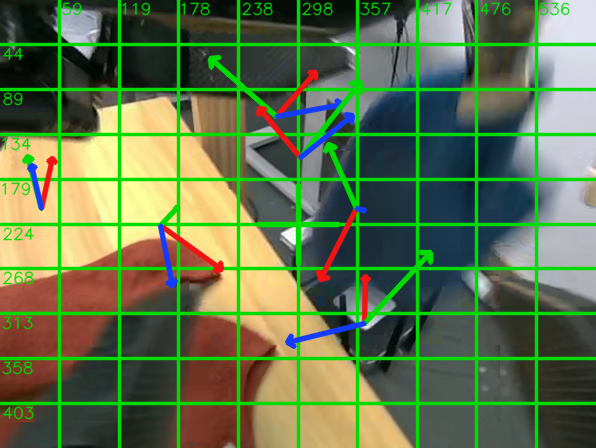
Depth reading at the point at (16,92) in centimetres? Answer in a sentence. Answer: Looking through the camera, the point at (16,92) is about 10.2 cm away.
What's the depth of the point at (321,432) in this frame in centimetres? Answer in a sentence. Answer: Along the camera's viewing axis, the point at (321,432) is 23.7 cm out.
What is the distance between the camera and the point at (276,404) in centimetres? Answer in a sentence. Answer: The point at (276,404) appears at a camera distance of 24.6 cm.
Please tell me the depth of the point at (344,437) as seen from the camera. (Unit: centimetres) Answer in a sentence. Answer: In camera coordinates, the point at (344,437) has a depth of 23.7 cm.
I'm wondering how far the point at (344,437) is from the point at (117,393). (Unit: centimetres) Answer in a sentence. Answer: A string stretched from the point at (117,393) to the point at (344,437) would measure 19.8 cm.
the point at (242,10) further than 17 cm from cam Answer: no
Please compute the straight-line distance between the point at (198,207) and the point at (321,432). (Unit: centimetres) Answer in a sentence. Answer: Between the point at (198,207) and the point at (321,432), the distance is 19.2 cm.
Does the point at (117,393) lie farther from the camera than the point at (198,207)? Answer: no
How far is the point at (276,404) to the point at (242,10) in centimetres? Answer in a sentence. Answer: A string stretched from the point at (276,404) to the point at (242,10) would measure 21.2 cm.
